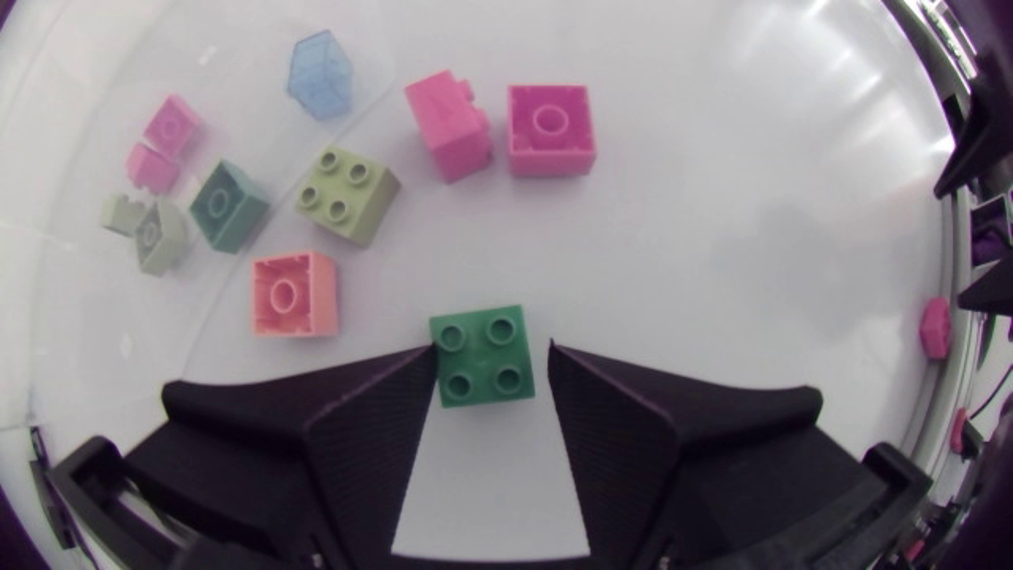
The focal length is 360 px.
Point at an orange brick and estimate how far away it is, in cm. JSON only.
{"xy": [293, 296], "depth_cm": 12.7}
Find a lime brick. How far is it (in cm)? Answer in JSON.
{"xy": [350, 193], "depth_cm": 12.8}
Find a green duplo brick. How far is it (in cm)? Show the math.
Pixel: (485, 357)
Opposite edges: (475, 310), (488, 403)
Size in pixels = √((488 − 475)² + (403 − 310)²) = 94 px
Actual size ≈ 3.1 cm
Depth = focal length × actual size / size in pixels = 360 × 3.1 / 94 = 11.9 cm
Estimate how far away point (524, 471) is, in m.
0.12
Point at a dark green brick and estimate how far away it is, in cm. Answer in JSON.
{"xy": [230, 206], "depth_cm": 12.9}
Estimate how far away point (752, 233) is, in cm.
13.1
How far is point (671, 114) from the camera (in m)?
0.14
